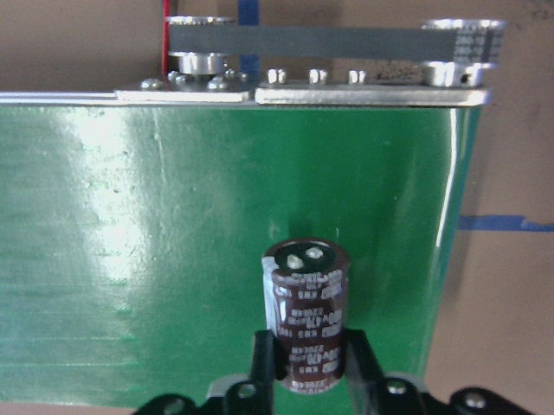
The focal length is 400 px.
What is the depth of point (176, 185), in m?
0.150
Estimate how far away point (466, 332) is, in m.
0.257
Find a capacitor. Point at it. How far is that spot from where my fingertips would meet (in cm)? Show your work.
Where the fingertips would meet: at (309, 355), depth ≈ 16.0 cm
Capacitor: at (306, 268), depth ≈ 13.9 cm
Ahead = object depth − fingertip depth = 13.9 − 16.0 = -2.1 cm
Right of the fingertips ≈ -0.2 cm
Down from the fingertips ≈ -3.8 cm
Straight-line distance = √(ahead² + right² + down²) = √((-2.1)² + (-0.2)² + (-3.8)²) = 4.3 cm
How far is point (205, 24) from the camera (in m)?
0.150
